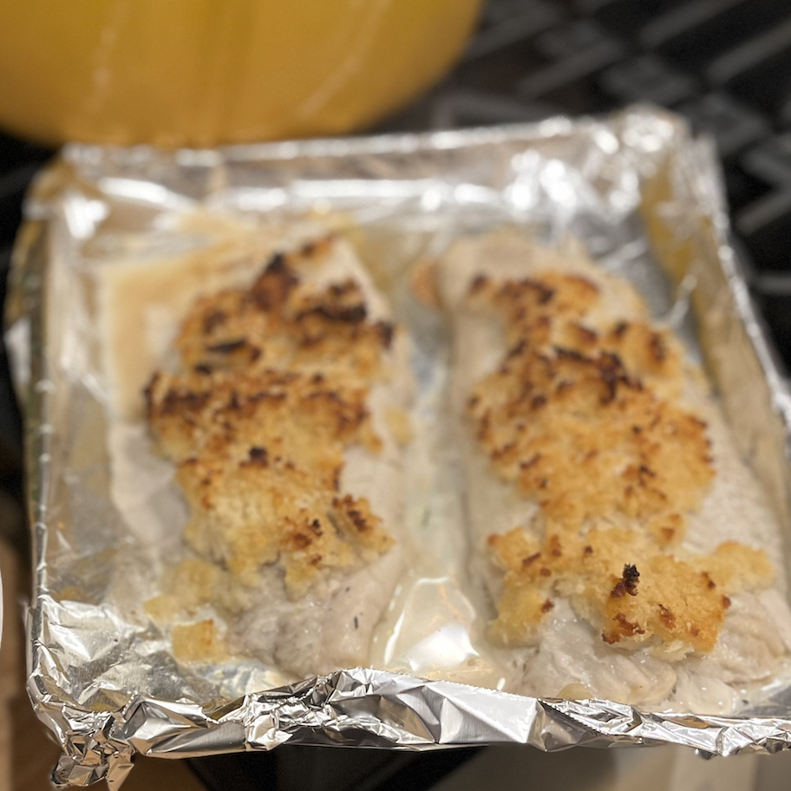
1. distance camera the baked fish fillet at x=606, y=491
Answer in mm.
The baked fish fillet at x=606, y=491 sits about 389 millimeters away.
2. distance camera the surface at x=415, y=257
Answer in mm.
The surface at x=415, y=257 sits about 489 millimeters away.
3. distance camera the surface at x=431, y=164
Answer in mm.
The surface at x=431, y=164 sits about 507 millimeters away.
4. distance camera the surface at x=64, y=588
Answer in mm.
The surface at x=64, y=588 sits about 390 millimeters away.
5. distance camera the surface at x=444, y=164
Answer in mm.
The surface at x=444, y=164 sits about 508 millimeters away.
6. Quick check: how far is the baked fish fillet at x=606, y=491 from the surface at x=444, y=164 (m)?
Just about 0.168 meters.
